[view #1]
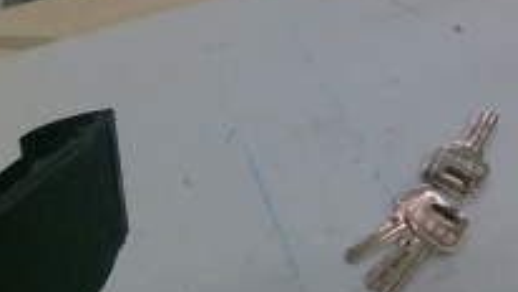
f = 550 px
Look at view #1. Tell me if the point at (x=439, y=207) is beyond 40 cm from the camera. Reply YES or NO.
NO
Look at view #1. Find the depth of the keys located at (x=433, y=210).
About 23.8 cm
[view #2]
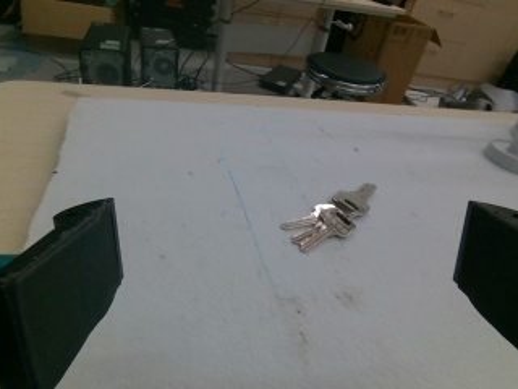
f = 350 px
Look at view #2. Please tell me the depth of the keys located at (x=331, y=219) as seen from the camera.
About 25.9 cm
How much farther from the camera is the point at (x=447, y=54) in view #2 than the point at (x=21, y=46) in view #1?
249.1 cm
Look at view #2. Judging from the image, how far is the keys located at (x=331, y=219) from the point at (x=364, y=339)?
About 9.4 cm
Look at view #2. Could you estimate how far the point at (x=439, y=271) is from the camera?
About 24.0 cm
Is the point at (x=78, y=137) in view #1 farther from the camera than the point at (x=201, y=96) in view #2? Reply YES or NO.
NO
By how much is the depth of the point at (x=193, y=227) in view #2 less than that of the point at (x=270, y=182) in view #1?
3.5 cm
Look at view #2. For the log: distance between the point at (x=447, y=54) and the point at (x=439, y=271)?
About 321.3 cm
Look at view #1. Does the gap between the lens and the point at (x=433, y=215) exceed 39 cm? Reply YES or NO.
NO
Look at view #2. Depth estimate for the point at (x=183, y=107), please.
About 36.2 cm
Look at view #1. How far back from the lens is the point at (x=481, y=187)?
About 24.4 cm
